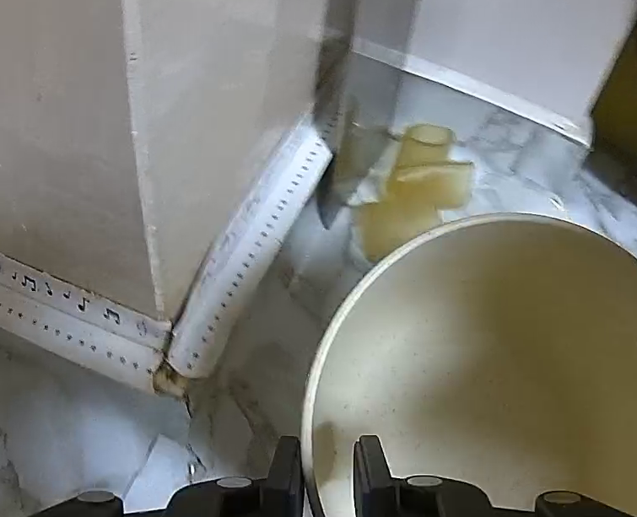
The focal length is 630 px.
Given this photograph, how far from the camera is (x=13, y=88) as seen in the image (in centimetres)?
15.9

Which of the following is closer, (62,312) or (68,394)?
(62,312)

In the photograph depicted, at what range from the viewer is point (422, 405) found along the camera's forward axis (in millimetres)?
177

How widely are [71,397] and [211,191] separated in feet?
0.431

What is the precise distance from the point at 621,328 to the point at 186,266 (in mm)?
154

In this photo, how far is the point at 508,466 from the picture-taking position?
17.9 cm

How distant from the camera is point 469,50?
14.52 inches

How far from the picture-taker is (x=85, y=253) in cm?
21.4

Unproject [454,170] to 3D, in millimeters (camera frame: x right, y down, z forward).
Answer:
(81, -53, 372)

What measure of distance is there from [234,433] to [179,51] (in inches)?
7.38

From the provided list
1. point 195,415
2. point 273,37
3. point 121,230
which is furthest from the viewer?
point 195,415

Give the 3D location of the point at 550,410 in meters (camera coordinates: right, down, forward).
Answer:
(0.070, 0.045, 0.178)

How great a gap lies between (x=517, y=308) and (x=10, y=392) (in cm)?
24.1

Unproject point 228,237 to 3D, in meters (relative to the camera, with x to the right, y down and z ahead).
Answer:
(-0.039, -0.009, 0.270)

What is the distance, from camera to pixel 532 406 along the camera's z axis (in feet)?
0.586

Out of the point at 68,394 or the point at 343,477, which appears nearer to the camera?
the point at 343,477

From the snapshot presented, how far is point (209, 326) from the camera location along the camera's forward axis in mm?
255

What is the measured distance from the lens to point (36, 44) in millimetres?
143

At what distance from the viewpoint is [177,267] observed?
0.224 m

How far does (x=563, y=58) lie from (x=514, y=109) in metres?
0.047

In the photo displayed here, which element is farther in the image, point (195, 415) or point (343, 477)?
point (195, 415)

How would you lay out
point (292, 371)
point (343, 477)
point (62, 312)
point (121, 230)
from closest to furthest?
point (343, 477)
point (121, 230)
point (62, 312)
point (292, 371)

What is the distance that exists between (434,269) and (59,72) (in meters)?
0.111
